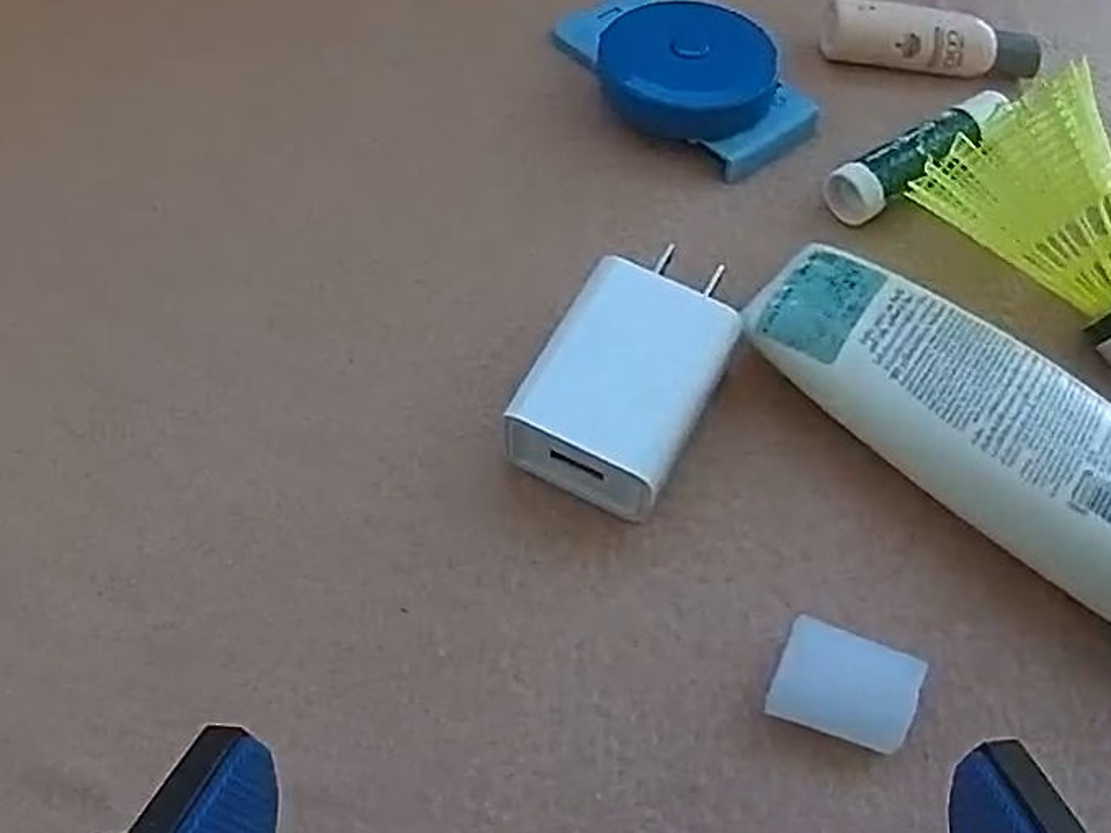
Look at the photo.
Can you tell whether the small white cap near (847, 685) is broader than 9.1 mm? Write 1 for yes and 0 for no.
1
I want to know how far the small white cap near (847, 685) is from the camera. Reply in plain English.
Estimated at 191 mm.
